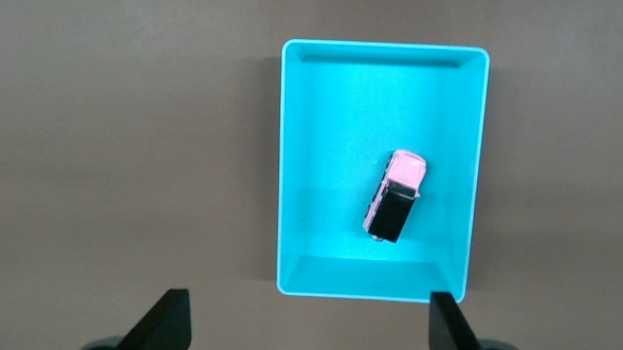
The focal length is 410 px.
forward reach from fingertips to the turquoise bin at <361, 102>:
0.432 m
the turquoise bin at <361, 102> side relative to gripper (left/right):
right
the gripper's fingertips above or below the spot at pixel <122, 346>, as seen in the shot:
above
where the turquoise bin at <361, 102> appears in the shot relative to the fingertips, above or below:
above
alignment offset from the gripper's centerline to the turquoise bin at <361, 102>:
right 0.044 m and up 0.081 m
